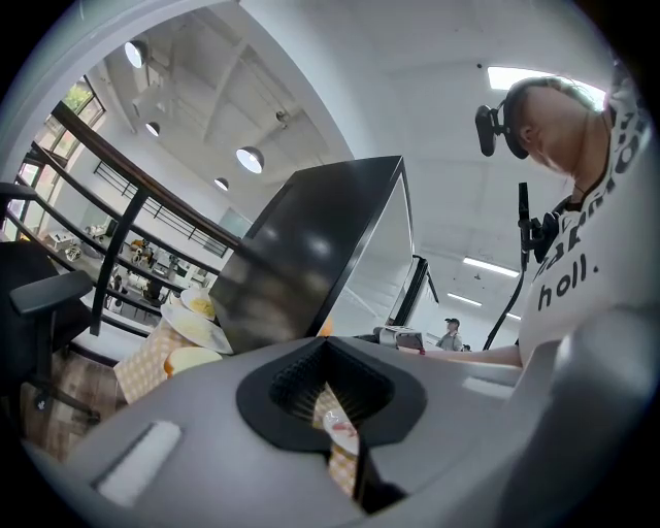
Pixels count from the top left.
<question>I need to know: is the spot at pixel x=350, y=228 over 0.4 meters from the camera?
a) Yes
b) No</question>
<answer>b</answer>
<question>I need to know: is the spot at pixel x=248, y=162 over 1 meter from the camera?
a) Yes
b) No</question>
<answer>a</answer>
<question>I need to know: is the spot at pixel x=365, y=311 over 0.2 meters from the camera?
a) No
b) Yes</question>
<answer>b</answer>
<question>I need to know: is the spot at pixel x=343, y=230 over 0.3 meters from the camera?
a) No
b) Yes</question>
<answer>a</answer>
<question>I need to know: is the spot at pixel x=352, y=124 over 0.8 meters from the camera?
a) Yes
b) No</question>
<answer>a</answer>
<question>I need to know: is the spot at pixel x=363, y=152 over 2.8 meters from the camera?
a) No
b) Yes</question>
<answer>a</answer>
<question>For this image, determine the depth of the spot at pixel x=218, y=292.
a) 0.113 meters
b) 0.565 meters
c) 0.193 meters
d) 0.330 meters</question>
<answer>d</answer>
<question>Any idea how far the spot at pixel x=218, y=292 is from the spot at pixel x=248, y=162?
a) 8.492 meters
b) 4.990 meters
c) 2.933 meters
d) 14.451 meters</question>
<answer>c</answer>
